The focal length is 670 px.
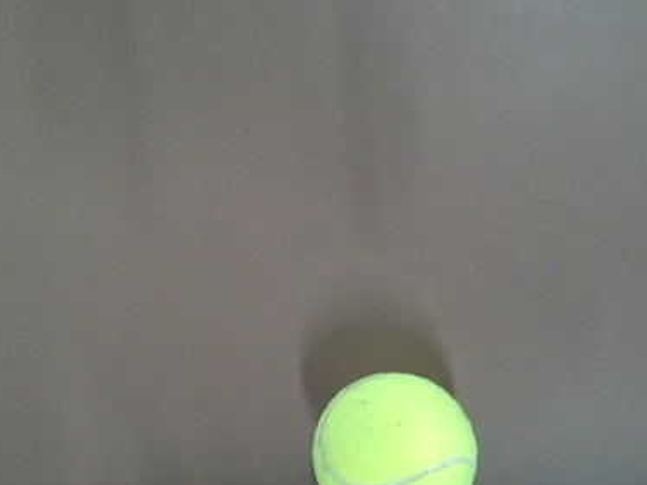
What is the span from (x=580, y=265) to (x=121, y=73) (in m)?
0.219

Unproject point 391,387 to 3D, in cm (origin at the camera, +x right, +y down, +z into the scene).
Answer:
(2.6, 5.7, 25.5)

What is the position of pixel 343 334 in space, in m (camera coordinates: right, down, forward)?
(0.009, 0.042, 0.299)

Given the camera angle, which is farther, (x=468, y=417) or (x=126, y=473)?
(x=126, y=473)

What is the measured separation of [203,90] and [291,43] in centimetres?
4.4

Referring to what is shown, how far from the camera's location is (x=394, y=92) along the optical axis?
0.289 metres

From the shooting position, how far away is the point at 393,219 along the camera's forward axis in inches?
11.51

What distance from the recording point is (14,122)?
0.314 metres

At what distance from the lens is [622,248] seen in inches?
10.99

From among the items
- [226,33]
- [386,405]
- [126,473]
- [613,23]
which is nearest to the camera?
[386,405]

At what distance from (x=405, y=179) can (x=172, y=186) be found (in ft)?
0.342

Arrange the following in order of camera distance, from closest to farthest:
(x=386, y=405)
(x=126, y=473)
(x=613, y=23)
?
(x=386, y=405)
(x=613, y=23)
(x=126, y=473)

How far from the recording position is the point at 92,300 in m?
0.316

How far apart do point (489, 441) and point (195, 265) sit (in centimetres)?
15.6

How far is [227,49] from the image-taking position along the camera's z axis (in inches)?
11.72

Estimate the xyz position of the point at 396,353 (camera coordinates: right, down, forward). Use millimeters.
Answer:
(33, 50, 296)

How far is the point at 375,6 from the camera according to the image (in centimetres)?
28.7

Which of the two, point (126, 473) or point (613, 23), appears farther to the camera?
point (126, 473)

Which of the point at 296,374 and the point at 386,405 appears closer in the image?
the point at 386,405

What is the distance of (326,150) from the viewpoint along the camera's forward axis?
11.60 inches

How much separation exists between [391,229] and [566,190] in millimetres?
76

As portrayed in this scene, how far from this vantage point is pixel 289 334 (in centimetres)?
30.3

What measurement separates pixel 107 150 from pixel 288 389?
0.136 m
